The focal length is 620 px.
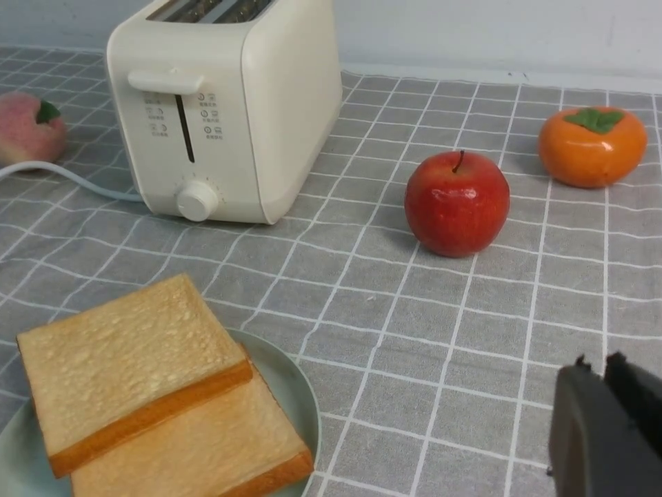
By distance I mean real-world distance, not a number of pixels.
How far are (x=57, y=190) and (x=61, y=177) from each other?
31 mm

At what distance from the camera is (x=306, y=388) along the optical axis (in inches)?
14.94

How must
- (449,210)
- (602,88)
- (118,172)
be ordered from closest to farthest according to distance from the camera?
1. (449,210)
2. (118,172)
3. (602,88)

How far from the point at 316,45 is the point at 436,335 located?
0.940 feet

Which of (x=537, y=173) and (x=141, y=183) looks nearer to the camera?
(x=141, y=183)

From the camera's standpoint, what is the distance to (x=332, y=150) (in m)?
0.651

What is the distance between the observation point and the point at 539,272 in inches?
18.69

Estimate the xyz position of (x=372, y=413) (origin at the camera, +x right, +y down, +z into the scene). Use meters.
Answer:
(0.025, 0.102, 0.383)

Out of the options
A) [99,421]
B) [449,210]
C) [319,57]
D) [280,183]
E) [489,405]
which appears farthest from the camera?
[319,57]

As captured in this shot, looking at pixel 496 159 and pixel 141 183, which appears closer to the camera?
pixel 141 183

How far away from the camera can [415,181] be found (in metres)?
0.476

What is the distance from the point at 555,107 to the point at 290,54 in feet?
1.110

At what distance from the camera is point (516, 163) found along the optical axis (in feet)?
1.979

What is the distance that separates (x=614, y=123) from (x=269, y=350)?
350 mm

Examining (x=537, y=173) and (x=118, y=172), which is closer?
(x=537, y=173)

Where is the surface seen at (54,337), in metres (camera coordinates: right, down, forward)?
(-0.177, 0.057, 0.409)

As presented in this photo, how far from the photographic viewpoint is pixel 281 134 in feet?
1.615

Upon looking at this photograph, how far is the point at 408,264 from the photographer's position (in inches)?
19.47

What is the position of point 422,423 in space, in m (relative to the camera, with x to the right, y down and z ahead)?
(0.055, 0.106, 0.374)

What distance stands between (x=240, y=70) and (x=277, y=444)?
0.257 meters

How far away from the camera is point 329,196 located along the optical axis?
58.2cm

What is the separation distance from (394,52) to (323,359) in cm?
52.9

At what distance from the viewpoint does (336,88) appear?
633 millimetres
